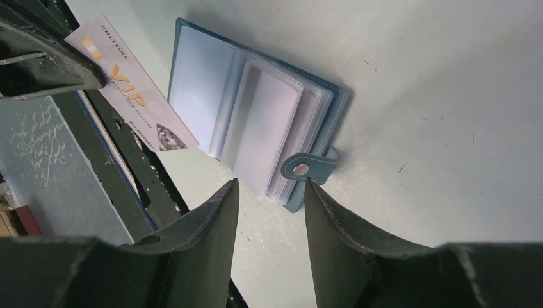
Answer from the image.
Prompt: the card holder at (x=262, y=109) how wide
Measure in millimetres. A rough figure will do. Number only.
Response: 96

Prompt: In this picture, how far from the camera is the card holder at (x=262, y=109)? Measure in millimetres. A rough figure will do. Number only.
Response: 194

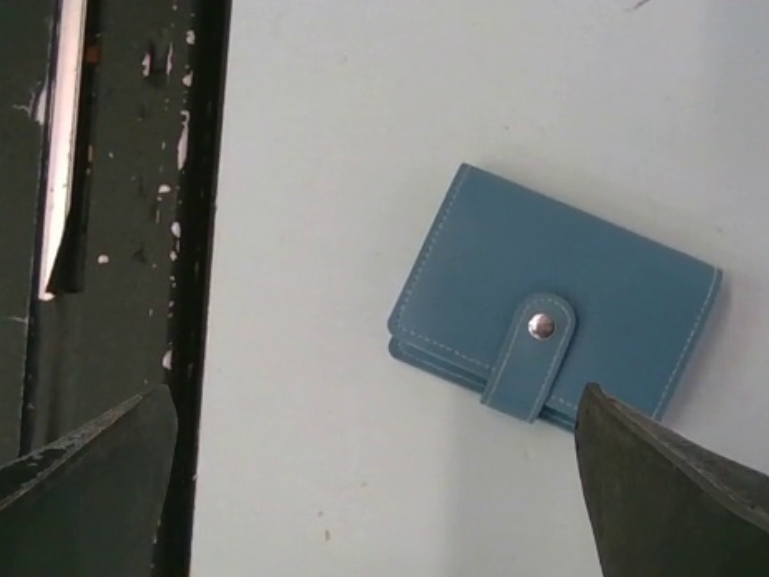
Prompt: In this picture, how far from the camera is the card holder? Measure in millimetres. A rough figure will do. Number only.
Response: 255

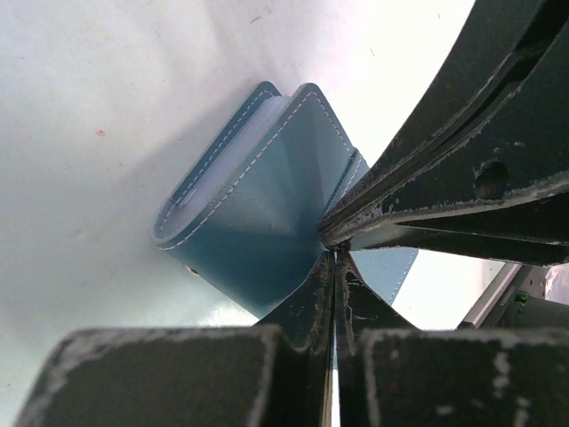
Prompt: In this picture, how far from the camera is the blue wallet? Measure in millimetres. A rough figure will do. Number only.
Response: 128

